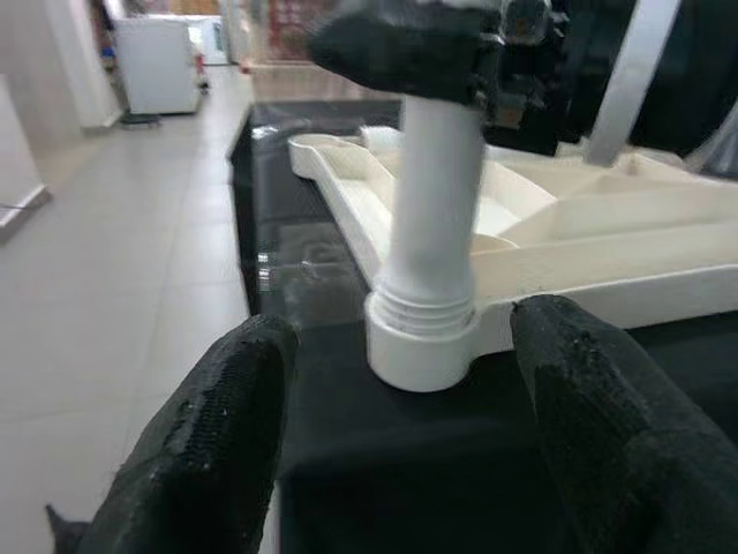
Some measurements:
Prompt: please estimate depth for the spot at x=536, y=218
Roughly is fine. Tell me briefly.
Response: I'd say 31 centimeters.

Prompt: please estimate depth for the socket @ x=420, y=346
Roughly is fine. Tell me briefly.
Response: I'd say 21 centimeters.

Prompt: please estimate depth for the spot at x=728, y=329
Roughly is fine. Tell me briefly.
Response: I'd say 26 centimeters.

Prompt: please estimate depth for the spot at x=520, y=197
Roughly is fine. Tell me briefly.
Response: I'd say 39 centimeters.

